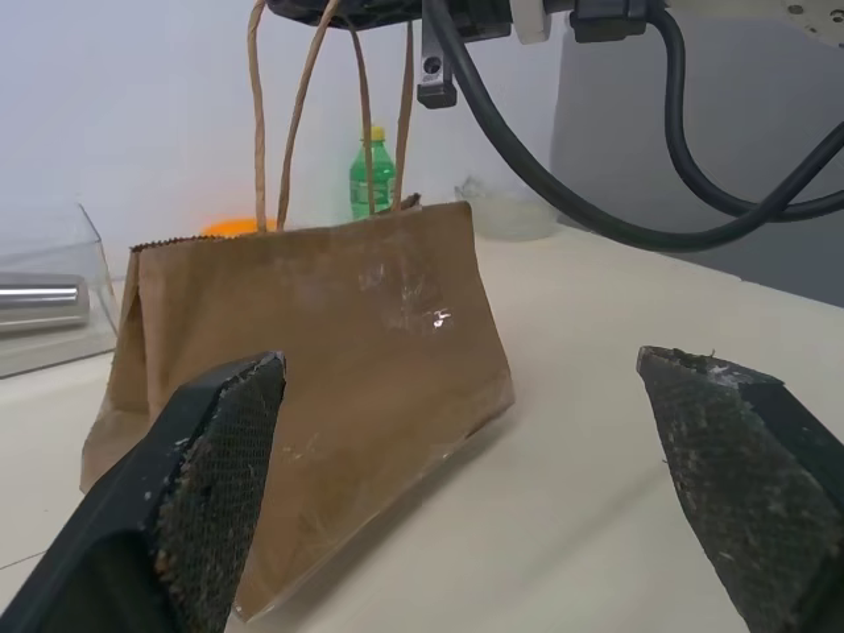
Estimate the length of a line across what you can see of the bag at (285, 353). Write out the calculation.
Real size ~ 13.6 cm
Endpoints: (269, 232), (314, 567)
Apparent size = sqrt((314 - 269)**2 + (567 - 232)**2) = 338 px
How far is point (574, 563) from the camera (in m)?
0.247
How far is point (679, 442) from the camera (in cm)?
8.7
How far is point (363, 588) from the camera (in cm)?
23.4
